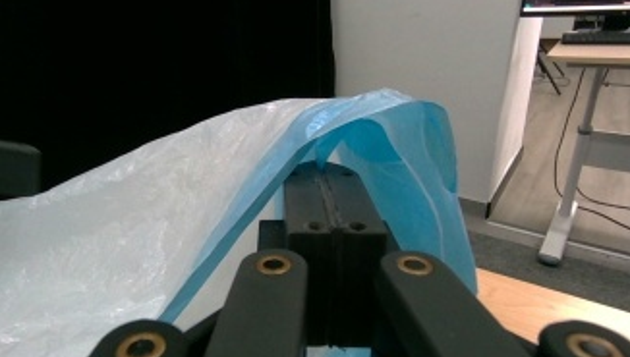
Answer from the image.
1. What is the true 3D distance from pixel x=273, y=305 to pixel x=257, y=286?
Around 0.005 meters.
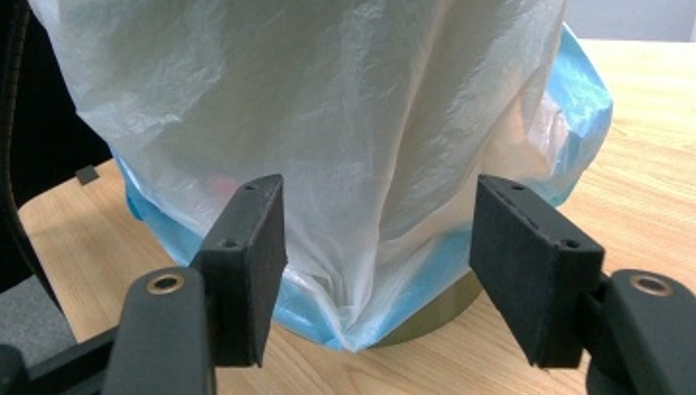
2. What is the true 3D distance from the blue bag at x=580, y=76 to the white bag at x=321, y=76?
Around 0.118 meters.
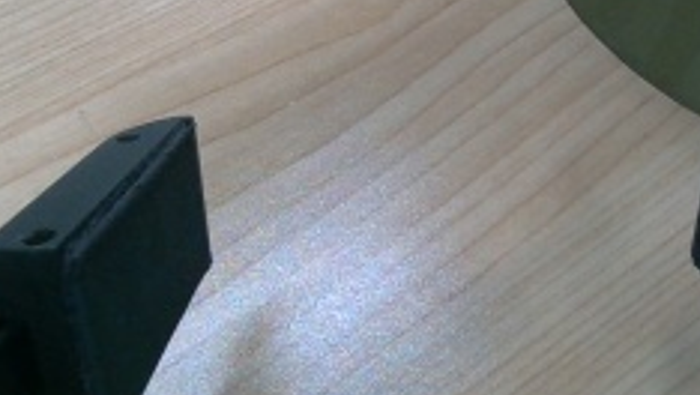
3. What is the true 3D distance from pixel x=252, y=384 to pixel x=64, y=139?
Around 0.070 meters.
